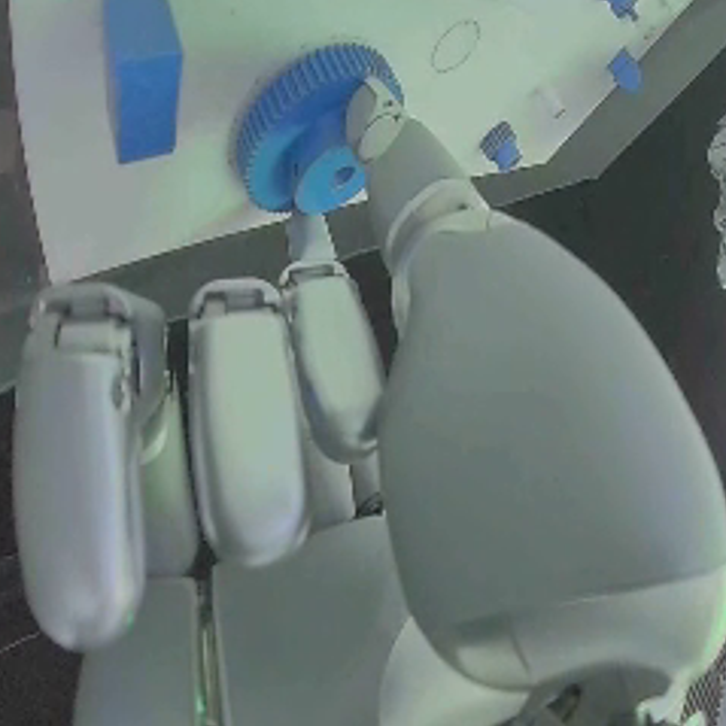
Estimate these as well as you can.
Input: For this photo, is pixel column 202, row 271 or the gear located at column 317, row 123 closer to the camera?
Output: The gear located at column 317, row 123.
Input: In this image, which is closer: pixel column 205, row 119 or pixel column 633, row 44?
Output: Pixel column 205, row 119, by the look of it.
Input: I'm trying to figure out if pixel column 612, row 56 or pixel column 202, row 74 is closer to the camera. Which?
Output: pixel column 202, row 74
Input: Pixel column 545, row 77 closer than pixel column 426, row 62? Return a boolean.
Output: False
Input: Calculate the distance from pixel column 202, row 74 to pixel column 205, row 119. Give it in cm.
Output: I get 1.6 centimetres.
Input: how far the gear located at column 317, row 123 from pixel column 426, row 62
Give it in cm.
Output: Just about 5.8 centimetres.
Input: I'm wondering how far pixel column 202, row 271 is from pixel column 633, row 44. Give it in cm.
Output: Approximately 32.1 centimetres.
